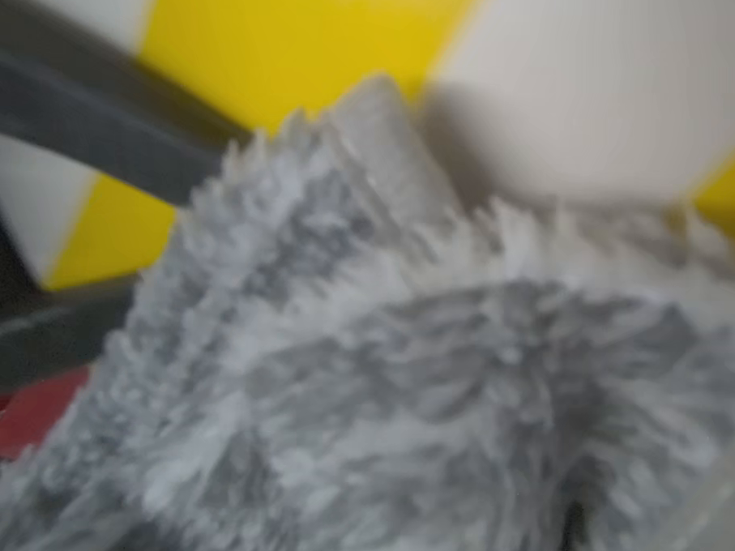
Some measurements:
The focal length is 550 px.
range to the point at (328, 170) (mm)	64
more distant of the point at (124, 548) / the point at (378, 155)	point at (124, 548)
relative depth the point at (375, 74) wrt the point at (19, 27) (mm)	-24
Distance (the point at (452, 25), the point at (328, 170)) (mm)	22
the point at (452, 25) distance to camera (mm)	65
